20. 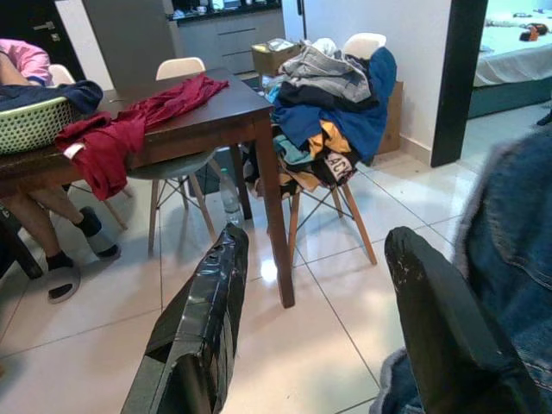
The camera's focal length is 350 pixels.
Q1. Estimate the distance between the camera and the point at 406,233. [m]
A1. ~0.096 m

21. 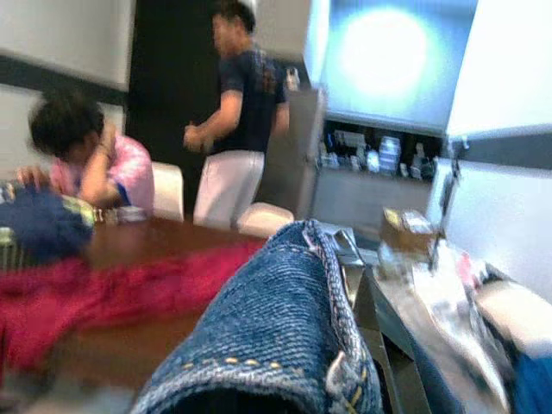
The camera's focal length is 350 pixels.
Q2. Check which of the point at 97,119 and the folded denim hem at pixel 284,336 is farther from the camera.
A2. the point at 97,119

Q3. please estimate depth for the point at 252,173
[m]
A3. ~1.480 m

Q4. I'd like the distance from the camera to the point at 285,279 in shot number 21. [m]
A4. ~0.075 m

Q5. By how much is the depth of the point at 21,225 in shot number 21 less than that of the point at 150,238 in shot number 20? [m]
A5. 0.904 m

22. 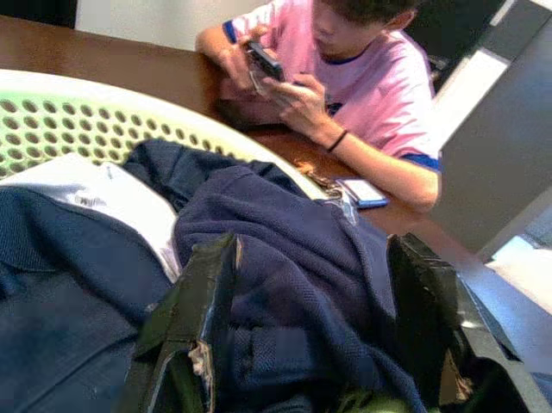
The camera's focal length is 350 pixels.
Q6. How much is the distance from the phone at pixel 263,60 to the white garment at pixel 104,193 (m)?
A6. ~0.386 m

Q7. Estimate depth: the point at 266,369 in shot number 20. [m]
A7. ~0.977 m

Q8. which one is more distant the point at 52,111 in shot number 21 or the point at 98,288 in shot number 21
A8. the point at 52,111 in shot number 21

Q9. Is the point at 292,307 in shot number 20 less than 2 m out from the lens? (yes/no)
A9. yes

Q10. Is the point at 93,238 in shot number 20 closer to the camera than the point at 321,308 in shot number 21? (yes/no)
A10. no

